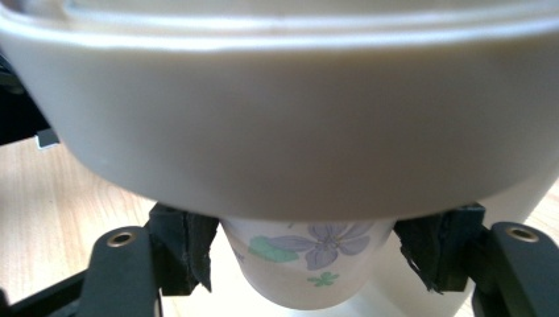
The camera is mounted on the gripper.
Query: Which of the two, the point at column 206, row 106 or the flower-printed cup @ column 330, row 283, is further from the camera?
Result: The flower-printed cup @ column 330, row 283
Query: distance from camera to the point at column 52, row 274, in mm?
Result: 210mm
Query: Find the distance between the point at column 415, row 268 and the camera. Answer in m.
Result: 0.082m
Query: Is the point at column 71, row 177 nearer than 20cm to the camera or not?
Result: No
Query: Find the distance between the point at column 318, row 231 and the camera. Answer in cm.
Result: 6.5cm
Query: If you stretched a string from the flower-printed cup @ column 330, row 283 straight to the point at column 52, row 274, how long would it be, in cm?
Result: 22.8cm
